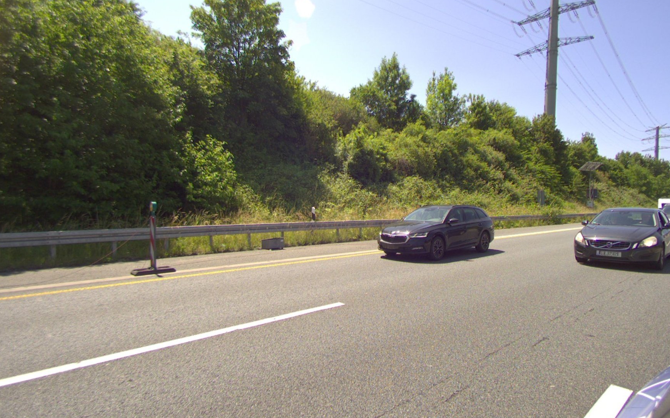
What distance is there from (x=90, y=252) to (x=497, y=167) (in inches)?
1409

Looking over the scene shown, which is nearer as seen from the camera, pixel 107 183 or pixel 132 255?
pixel 132 255

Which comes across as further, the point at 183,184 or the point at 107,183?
the point at 183,184

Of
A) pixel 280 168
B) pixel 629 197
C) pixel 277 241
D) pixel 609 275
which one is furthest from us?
pixel 629 197

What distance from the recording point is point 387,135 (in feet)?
99.6

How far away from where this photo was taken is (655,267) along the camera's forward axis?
895 centimetres

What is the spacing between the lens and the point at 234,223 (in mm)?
12889

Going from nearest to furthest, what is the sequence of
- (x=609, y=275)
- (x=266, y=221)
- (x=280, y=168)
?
(x=609, y=275)
(x=266, y=221)
(x=280, y=168)

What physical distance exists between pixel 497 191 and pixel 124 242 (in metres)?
29.4

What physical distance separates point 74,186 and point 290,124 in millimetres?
13778

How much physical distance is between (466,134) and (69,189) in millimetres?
38753

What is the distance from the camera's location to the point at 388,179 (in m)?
26.3

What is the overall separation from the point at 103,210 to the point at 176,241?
2.70 m

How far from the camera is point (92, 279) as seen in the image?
7483 millimetres

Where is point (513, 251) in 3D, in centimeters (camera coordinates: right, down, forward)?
(565, 129, 1202)

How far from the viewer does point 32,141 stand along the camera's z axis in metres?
11.3

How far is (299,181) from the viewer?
2019cm

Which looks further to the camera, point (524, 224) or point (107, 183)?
point (524, 224)

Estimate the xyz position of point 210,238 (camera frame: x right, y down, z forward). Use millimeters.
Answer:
(-3898, 904, 12105)

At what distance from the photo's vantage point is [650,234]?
879 cm

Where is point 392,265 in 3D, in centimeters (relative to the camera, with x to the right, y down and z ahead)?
(139, 130, 918)

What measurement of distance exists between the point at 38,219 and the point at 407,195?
18.3 m

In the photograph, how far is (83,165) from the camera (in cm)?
1184
